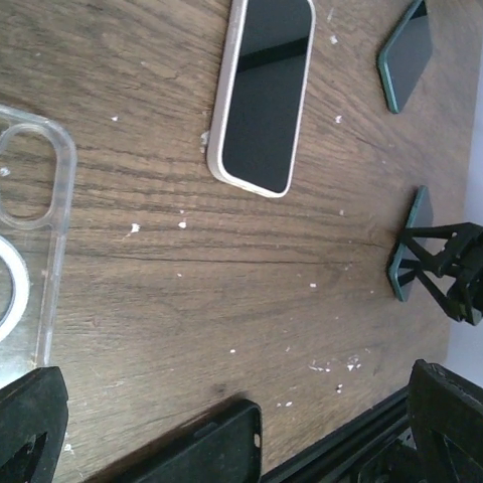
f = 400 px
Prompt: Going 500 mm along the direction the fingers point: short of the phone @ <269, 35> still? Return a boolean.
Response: false

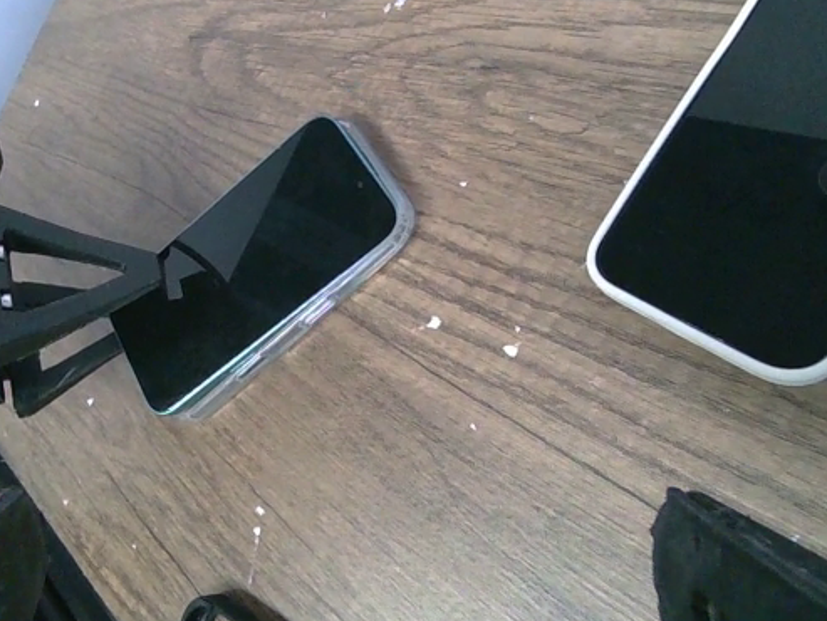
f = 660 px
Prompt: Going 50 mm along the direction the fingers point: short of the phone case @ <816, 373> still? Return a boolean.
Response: true

